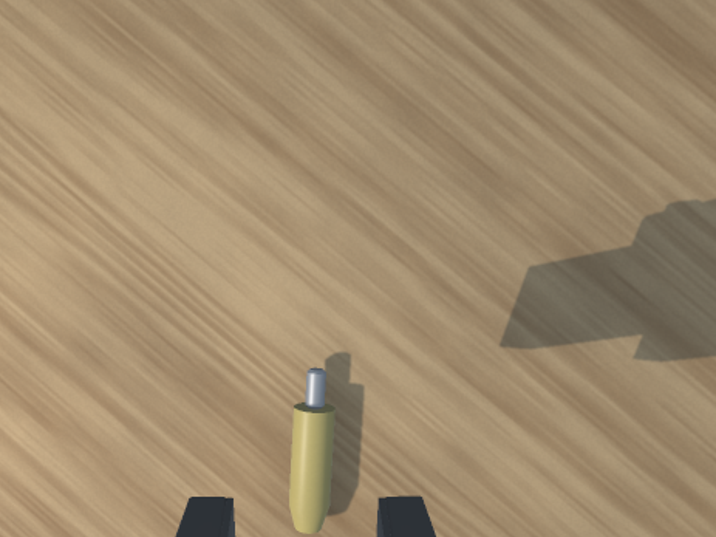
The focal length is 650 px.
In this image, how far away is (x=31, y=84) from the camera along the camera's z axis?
7.45 inches

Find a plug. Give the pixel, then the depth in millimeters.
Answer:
(311, 455), 178 millimeters

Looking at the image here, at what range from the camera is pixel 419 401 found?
188 mm

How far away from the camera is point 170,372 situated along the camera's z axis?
191mm

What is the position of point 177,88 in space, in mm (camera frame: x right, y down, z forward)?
(-52, -52, 187)

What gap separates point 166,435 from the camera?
19.2 cm

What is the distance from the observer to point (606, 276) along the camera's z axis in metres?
0.184

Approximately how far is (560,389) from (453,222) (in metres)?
0.056

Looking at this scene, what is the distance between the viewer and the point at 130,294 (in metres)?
0.191

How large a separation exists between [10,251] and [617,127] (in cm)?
17.8

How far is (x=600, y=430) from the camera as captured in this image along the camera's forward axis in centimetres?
18.6

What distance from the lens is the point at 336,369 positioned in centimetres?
18.9

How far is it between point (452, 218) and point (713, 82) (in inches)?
2.98

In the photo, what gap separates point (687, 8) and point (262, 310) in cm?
13.9

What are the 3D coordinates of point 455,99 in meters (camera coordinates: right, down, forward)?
(0.027, -0.046, 0.184)
